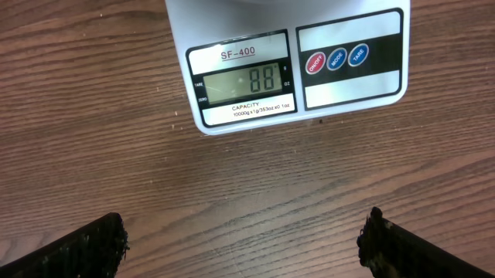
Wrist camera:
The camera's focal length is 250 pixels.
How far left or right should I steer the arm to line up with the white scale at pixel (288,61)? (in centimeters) Right 2.7 cm
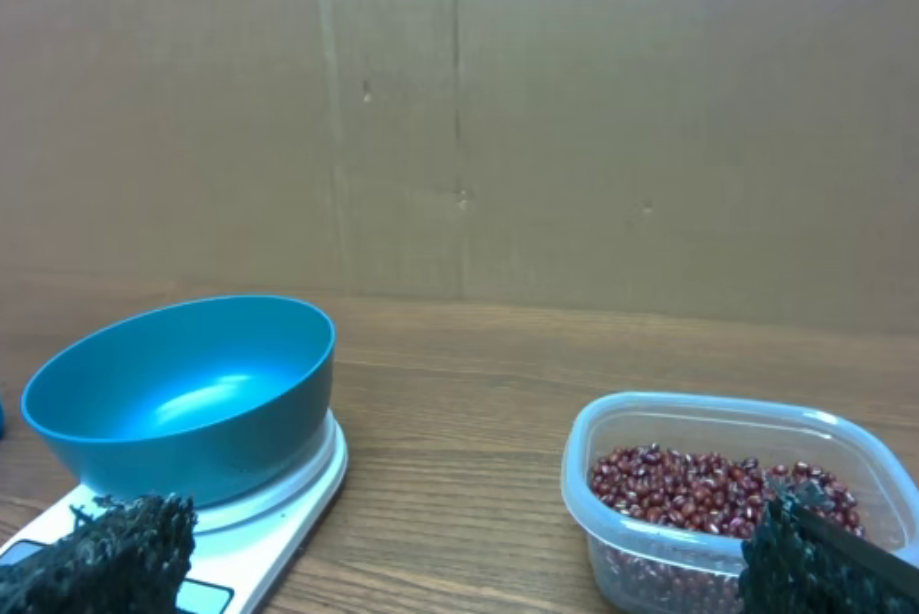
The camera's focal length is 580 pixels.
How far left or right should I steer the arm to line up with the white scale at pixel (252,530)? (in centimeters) Left 12.5 cm
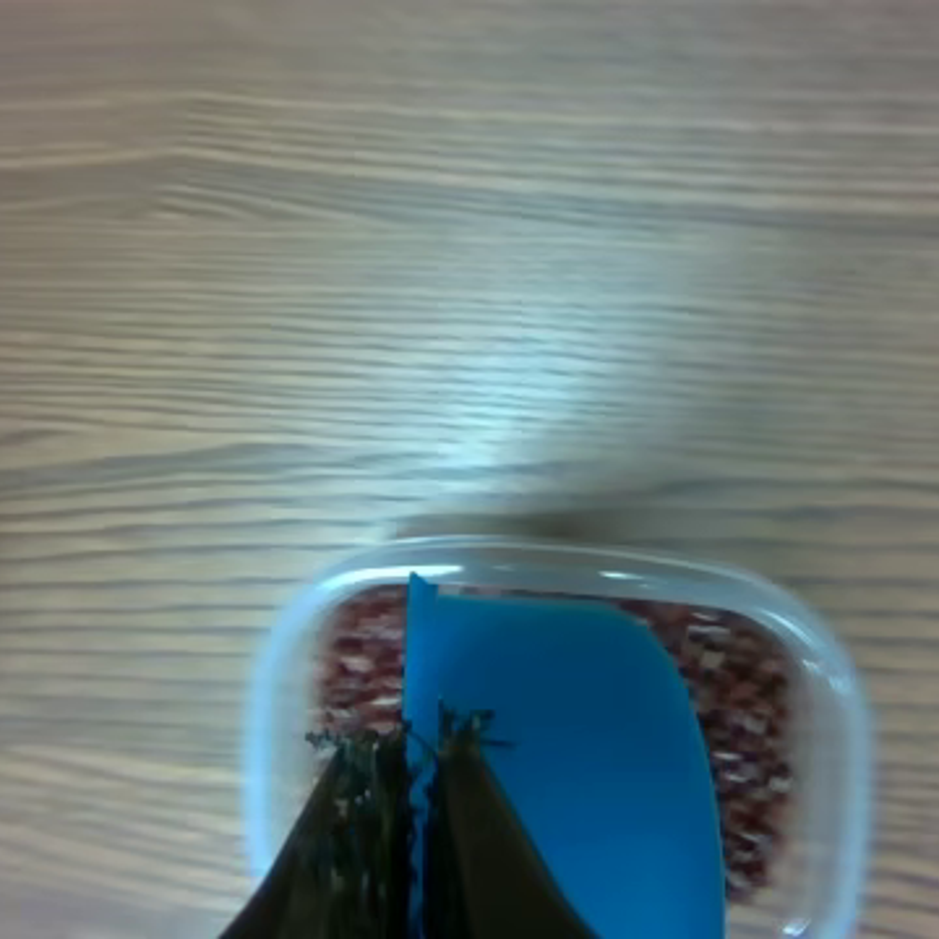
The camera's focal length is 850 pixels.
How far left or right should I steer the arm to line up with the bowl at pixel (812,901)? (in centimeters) Right 9.7 cm
